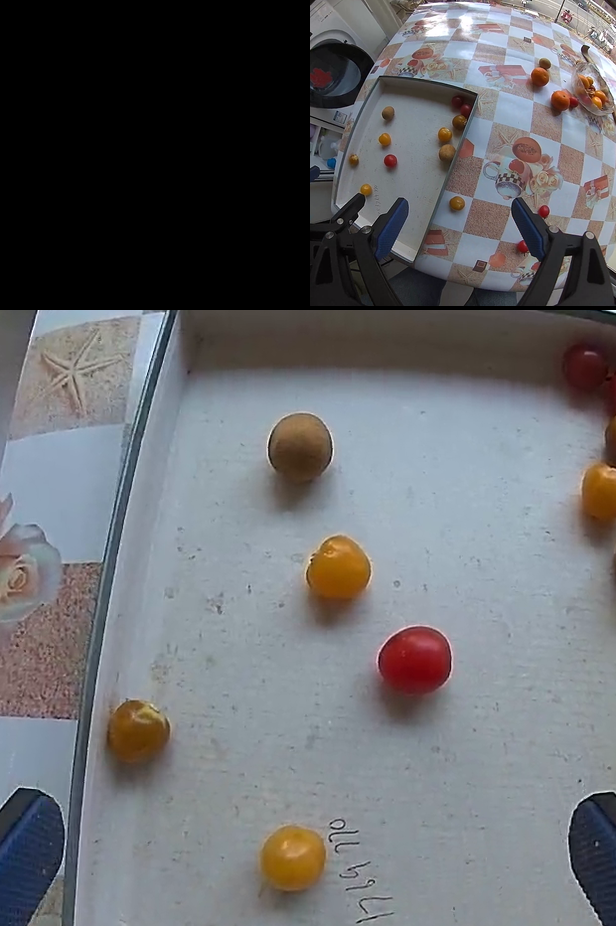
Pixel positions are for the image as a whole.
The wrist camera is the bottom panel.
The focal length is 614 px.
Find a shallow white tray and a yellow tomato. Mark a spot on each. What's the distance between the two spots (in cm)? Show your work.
Shallow white tray: pixel (150, 435), depth: about 22.2 cm
Yellow tomato: pixel (291, 858), depth: about 18.7 cm
Difference in the image plane: about 15.7 cm
Depth difference = 22.2 - 18.7 = 3.5 cm
Total distance = sqrt(difference in the image plane^2 + depth difference^2) = sqrt(15.7^2 + 3.5^2) = 16.1 cm
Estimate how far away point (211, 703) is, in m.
0.22
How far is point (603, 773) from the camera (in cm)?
20.2
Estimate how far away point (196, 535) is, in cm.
23.4
